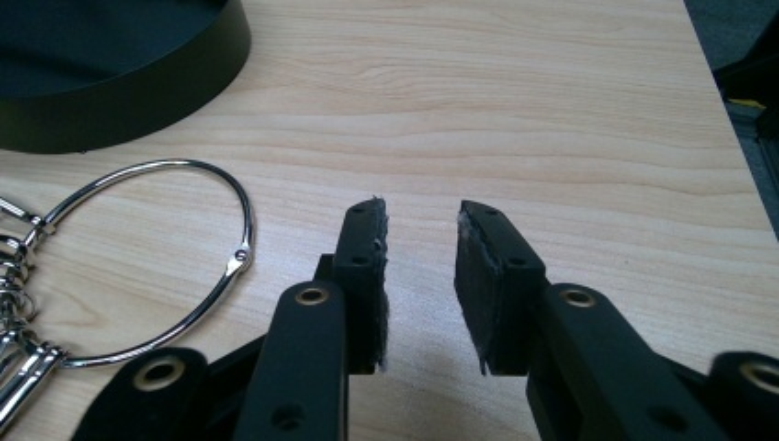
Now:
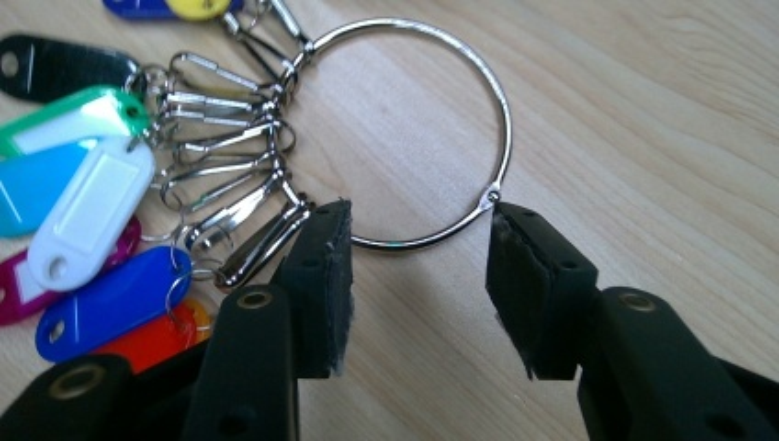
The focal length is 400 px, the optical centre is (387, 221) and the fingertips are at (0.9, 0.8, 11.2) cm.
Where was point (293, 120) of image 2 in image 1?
[36, 285]
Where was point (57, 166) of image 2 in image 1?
out of view
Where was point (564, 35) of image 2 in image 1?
[278, 118]
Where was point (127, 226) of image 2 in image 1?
out of view
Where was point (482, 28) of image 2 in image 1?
[206, 143]
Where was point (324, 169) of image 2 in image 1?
[75, 313]
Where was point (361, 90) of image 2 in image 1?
[104, 233]
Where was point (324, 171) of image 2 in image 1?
[76, 314]
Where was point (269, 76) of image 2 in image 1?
[4, 260]
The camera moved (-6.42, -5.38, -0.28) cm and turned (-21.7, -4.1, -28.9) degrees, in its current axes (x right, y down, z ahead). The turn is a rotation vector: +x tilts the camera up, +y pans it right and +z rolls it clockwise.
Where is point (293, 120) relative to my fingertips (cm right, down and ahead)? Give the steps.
In image 1: (36, 285)
Lens distortion: small
Without the rotation = (36, 285) rotated by (21.7, 4.1, 28.9) degrees = (105, -41)
Parallax in x = 105 − 293 = -188 px
Pixels from centre = 105 − 387 = -282 px
Depth = (focal length × move right − pixels from centre × move ahead) / parallax = (400 × (-6.42) − (-282) × (-0.28)) / (-188) = (-2568 − 78.96) / (-188) = -2646.96 / (-188) = 14.1 cm
Right of the camera = (x − centre x) × depth / focal length = (293 − 387) × 14.1 / 400 = -3.3 cm
Down from the camera = (y − centre y) × depth / focal length = (120 − 221) × 14.1 / 400 = -3.6 cm
Offset = (right, down, depth) − fingertips = (-3.3, -3.6, 14.1) − (0.9, 0.8, 11.2) = (-4.2, -4.4, 2.9) cm
Would the fingertips close on that exact spot? no
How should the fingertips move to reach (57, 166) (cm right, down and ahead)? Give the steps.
In image 1: out of view, so can't triangulate
Depth by eye ≈ 11.9 cm
Right of the camera = (x − centre x) × depth / focal length = (57 − 387) × 11.9 / 400 = -9.8 cm
Down from the camera = (y − centre y) × depth / focal length = (166 − 221) × 11.9 / 400 = -1.6 cm
Offset = (right, down, depth) − fingertips = (-9.8, -1.6, 11.9) − (0.9, 0.8, 11.2) = (-10.7, -2.4, 0.7) cm
Would the fingertips close on that exact spot? no
